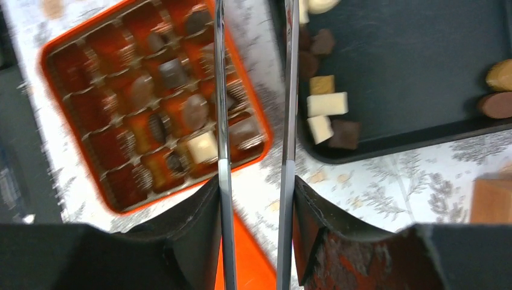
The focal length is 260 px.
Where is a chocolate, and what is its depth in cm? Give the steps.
Pixel: (343, 140)
Edge pixels: (342, 148), (346, 121)
Apparent size = √((346 − 342)² + (148 − 121)²) = 27 px
Real size ≈ 2.8 cm
Distance = focal length × real size ÷ apparent size = 260 × 2.8 ÷ 27 = 27.0 cm
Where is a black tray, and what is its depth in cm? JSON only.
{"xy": [418, 48], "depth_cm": 26.2}
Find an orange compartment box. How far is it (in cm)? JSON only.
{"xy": [127, 66], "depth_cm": 27.8}
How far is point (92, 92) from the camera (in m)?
0.279
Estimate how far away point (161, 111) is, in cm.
27.6
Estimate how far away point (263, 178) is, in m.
0.298
